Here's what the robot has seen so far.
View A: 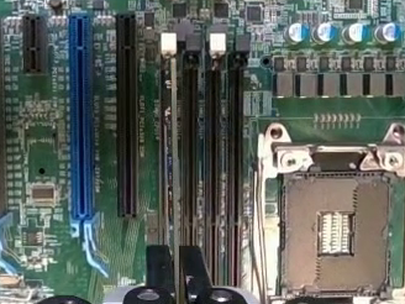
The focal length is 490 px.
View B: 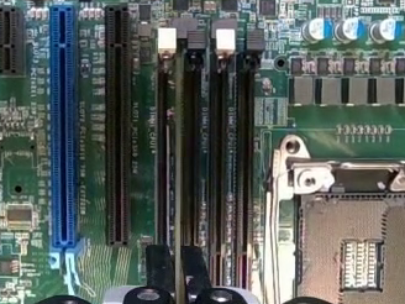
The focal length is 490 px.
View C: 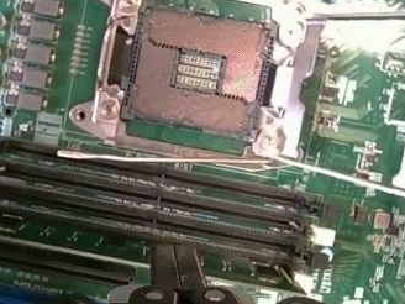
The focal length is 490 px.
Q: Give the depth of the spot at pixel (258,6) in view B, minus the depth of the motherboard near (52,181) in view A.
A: -3.0 cm.
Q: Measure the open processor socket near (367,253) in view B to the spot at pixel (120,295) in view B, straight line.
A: Around 12.0 cm.
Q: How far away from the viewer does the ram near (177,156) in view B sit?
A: Around 18.3 cm.
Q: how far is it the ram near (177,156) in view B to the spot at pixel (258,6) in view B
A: Around 6.6 cm.
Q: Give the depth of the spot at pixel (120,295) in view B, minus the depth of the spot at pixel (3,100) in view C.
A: -8.8 cm.
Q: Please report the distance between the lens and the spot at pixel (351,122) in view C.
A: Around 22.1 cm.
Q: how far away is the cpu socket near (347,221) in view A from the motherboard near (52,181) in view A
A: Around 13.8 cm.
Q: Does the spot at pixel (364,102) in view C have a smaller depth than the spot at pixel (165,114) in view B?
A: No.
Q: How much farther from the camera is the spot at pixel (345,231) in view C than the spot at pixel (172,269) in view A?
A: 8.9 cm.
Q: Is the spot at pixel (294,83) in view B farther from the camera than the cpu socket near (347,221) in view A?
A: No.
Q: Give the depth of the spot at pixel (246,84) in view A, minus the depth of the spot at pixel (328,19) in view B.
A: 3.2 cm.
